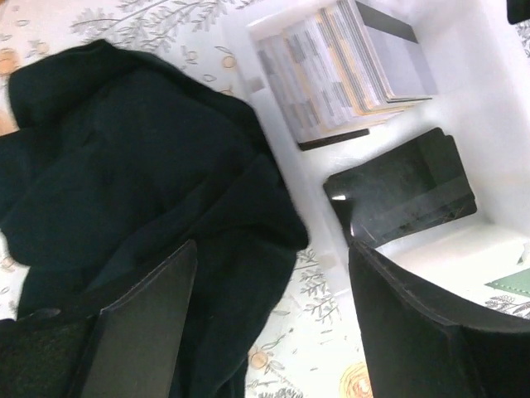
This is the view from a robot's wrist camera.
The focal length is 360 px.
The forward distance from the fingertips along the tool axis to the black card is 7.9 cm.
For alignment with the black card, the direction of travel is right.
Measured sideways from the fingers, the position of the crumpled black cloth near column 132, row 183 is 7.0 cm left.
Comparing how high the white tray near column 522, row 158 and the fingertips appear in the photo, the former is higher.
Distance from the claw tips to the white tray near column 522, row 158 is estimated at 13.4 cm.
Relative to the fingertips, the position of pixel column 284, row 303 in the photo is lower.
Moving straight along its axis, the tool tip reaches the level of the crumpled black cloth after 3.9 cm.
